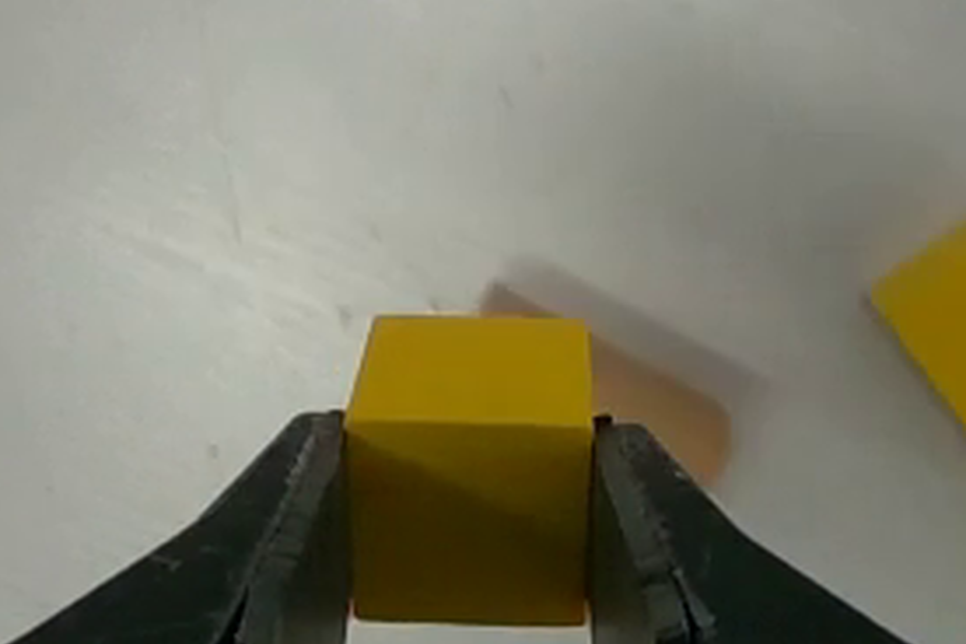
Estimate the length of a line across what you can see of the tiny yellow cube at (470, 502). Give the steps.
True span ≈ 3.2 cm
Edges: (470, 320), (470, 621)
Span in the image = 621 - 320 = 301 px
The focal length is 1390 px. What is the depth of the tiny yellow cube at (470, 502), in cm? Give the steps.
Distance = focal length * true span / span in the image = 1390 * 3.2 / 301 = 14.8 cm
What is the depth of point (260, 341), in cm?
26.7
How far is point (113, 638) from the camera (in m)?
0.09
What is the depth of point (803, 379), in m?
0.25
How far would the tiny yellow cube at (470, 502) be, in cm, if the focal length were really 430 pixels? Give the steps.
Distance = focal length * true span / span in the image = 430 * 3.2 / 301 = 4.6 cm
